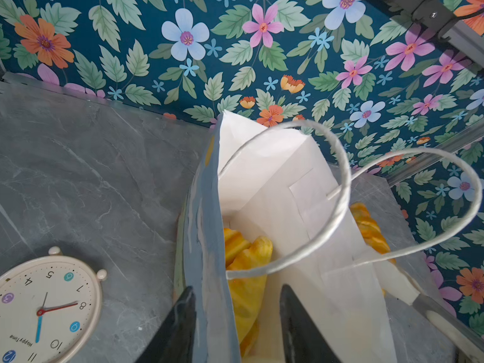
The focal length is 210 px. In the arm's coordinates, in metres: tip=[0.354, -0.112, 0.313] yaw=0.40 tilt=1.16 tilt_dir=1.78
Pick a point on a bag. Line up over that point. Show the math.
Bag: pixel (268, 197)
Spot straight below the gripper: (201, 315)
Error right in the picture ≈ 0.100 m
Error up in the picture ≈ 0.143 m
Picture right, in the arm's axes = (cos(yaw), sin(yaw)) = (cos(0.40), sin(0.40)) = (0.921, 0.389)
Picture up, in the arm's axes = (-sin(yaw), cos(yaw)) = (-0.389, 0.921)
Move = error right × picture right + error up × picture up = 0.100 × (0.921, 0.389) + 0.143 × (-0.389, 0.921) = (0.036, 0.171) m
New position = tip + move = (0.354, -0.112) + (0.036, 0.171) = (0.390, 0.059) m
Distance to move = √(0.036² + 0.171²) = 0.175 m
Lined up before the move (within 0.02 m)? 0.175 ≥ 0.02, so no
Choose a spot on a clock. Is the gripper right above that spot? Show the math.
Clock: pixel (33, 318)
Spot straight below the gripper: (201, 315)
Error right in the picture ≈ -0.148 m
Error up in the picture ≈ 0.012 m
Picture right, in the arm's axes = (cos(yaw), sin(yaw)) = (cos(0.40), sin(0.40)) = (0.921, 0.389)
Picture up, in the arm's axes = (-sin(yaw), cos(yaw)) = (-0.389, 0.921)
Move = error right × picture right + error up × picture up = -0.148 × (0.921, 0.389) + 0.012 × (-0.389, 0.921) = (-0.141, -0.047) m
New position = tip + move = (0.354, -0.112) + (-0.141, -0.047) = (0.213, -0.159) m
Distance to move = √((-0.141)² + (-0.047)²) = 0.149 m
Lined up (within 0.02 m)? 0.149 ≥ 0.02, so no
